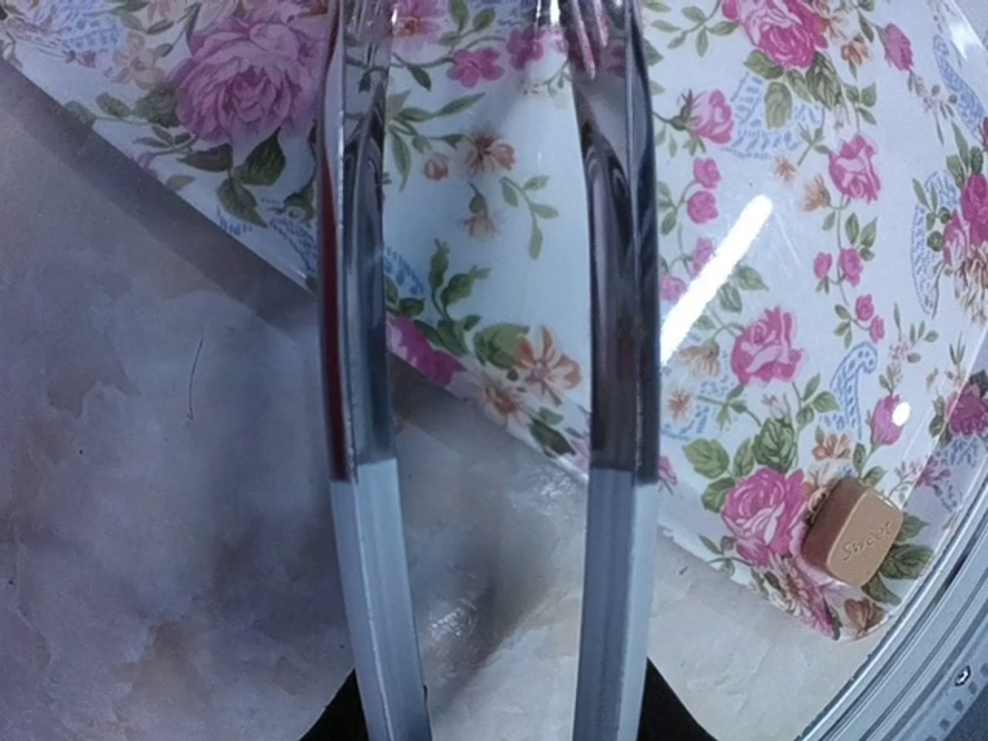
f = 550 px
The sideways and vertical offset from the gripper's axis to the tan square at (x=852, y=533) is 8.9 cm to the right and 0.1 cm up.
The forward distance from the fingertips along the gripper's pointing direction to the tan square at (x=852, y=533) is 2.1 cm.
